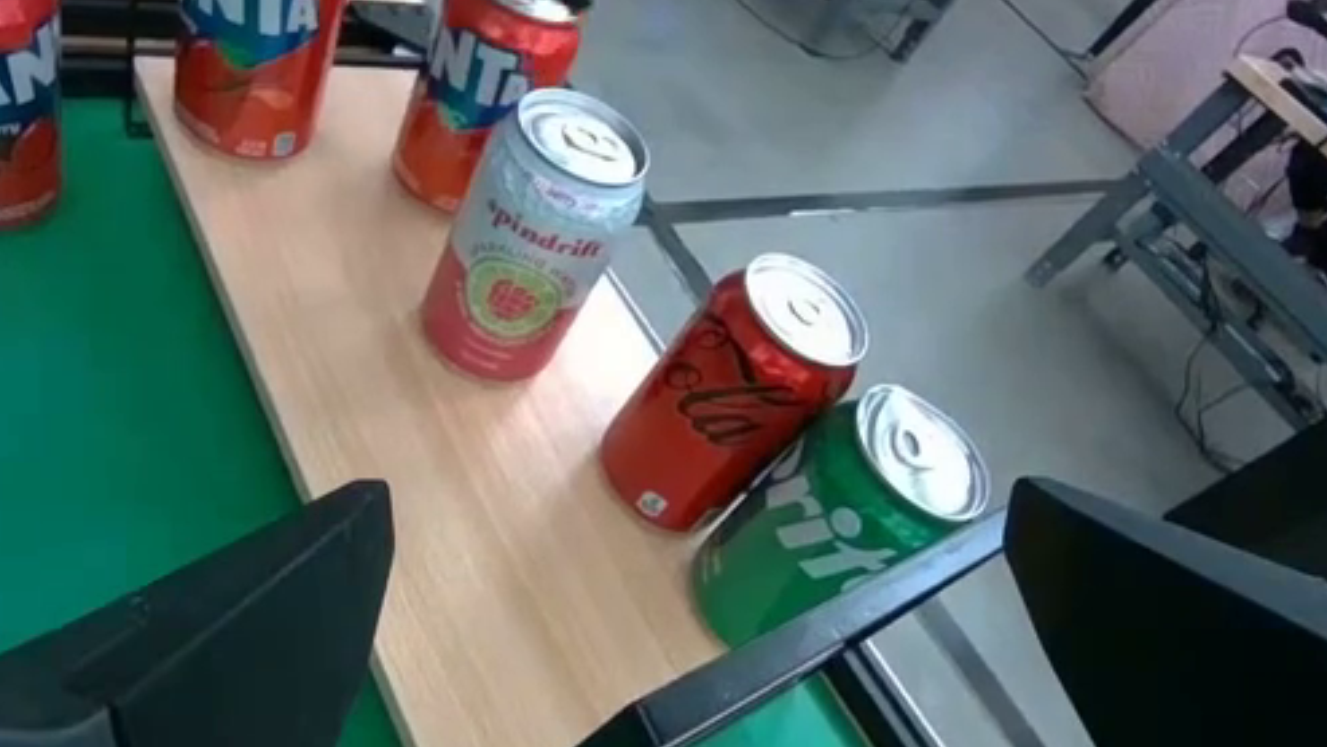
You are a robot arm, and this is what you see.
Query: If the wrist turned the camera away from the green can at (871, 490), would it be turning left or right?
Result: left
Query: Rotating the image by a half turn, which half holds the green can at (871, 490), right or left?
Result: left
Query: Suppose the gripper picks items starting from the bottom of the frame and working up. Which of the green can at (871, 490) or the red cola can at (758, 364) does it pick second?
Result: the red cola can
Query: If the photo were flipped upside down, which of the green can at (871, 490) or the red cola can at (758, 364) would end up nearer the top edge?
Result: the green can
